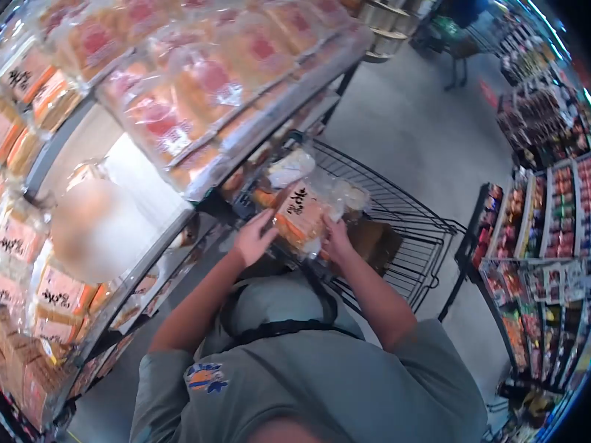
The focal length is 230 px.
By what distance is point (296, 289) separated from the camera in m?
0.452

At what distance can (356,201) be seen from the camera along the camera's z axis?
82.3 centimetres

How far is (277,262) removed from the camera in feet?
5.048

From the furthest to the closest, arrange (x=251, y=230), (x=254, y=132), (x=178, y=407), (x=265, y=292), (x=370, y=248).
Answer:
(x=370, y=248), (x=254, y=132), (x=251, y=230), (x=265, y=292), (x=178, y=407)

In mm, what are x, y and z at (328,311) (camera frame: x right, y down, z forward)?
(63, 165, 395)

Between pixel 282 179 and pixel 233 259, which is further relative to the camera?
pixel 282 179

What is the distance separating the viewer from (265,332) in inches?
12.87

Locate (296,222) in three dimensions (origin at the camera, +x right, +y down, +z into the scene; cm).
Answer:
(0.1, 0.2, 65.9)

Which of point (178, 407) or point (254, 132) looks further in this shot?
point (254, 132)

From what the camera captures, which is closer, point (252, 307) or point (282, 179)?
point (252, 307)

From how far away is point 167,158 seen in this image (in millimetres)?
417

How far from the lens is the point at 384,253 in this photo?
85.5 cm

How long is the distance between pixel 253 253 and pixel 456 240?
198.7 centimetres

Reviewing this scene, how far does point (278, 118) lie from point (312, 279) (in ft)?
1.551

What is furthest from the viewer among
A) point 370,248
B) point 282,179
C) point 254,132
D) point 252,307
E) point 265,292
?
point 370,248

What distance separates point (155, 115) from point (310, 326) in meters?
0.491

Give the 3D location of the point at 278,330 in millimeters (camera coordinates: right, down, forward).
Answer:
(-24, 171, 325)

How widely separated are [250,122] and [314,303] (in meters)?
0.452

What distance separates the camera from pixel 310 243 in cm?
64.7

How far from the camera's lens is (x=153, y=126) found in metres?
0.359

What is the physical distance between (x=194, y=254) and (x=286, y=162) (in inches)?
27.94

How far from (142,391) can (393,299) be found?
487 mm

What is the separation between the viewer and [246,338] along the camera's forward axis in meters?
0.326
